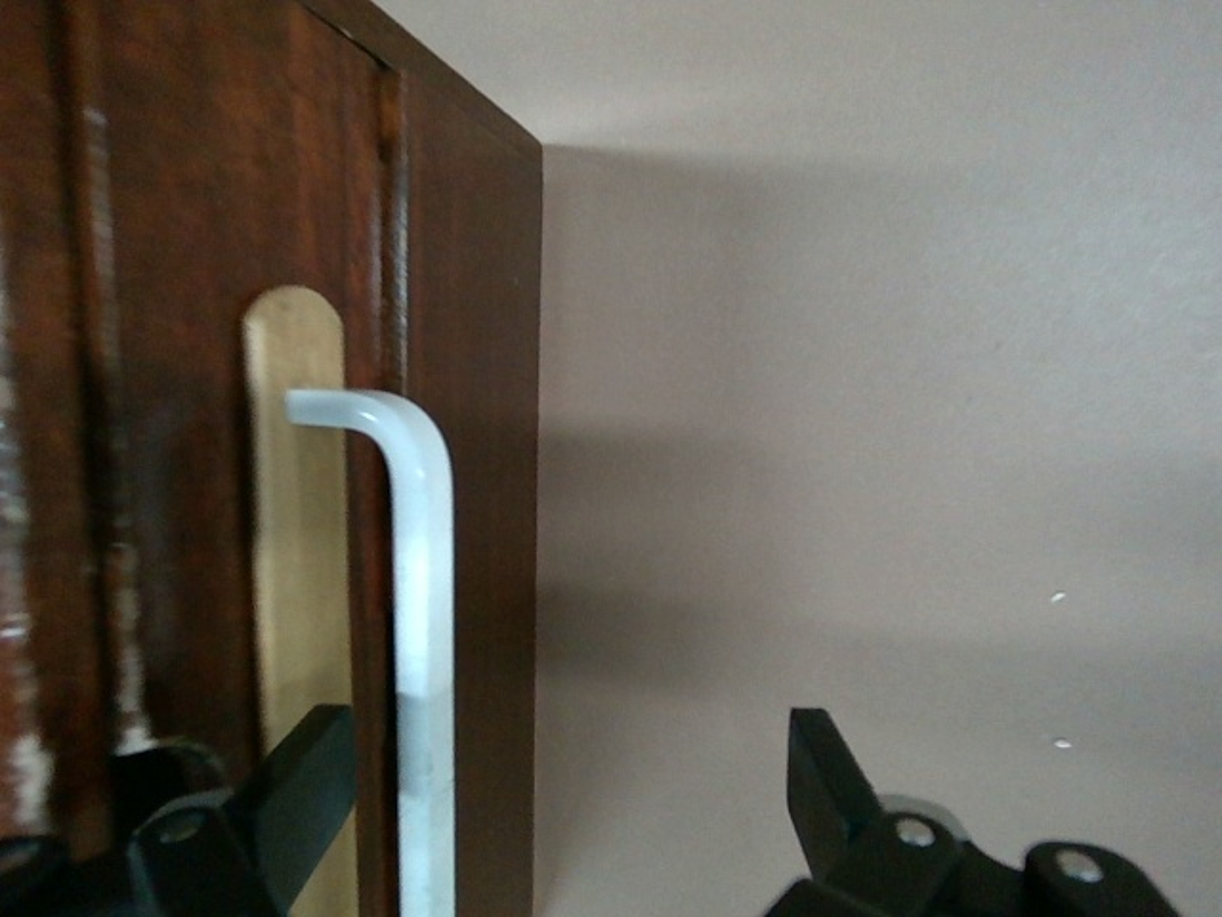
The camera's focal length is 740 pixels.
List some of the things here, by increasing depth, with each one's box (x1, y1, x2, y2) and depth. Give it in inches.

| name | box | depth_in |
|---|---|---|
| brown wooden door | [0, 0, 540, 915] | 4.7 |
| white door handle | [286, 390, 454, 917] | 5.7 |

